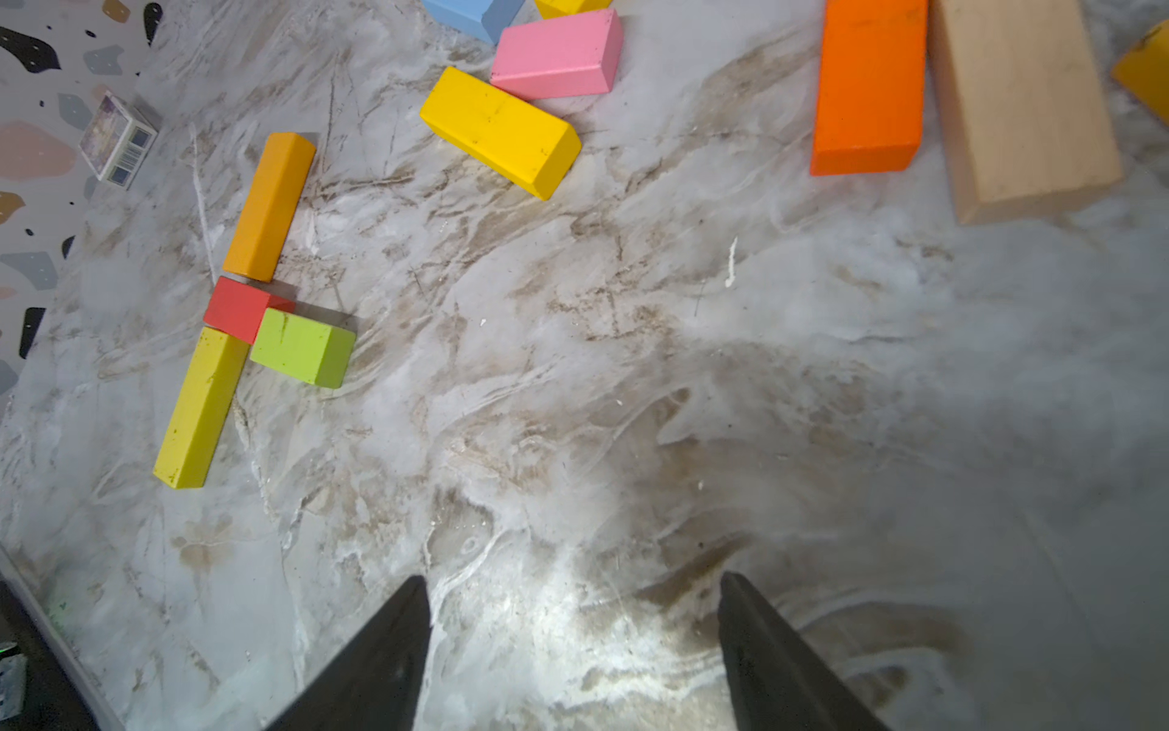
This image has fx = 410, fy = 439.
Question: Any idea how wide the yellow wooden bar at pixel x=221, y=351 is?
Answer: 3.0cm

Question: Tell me the distance between the camera and the orange block at pixel x=870, y=108.
Answer: 13.2cm

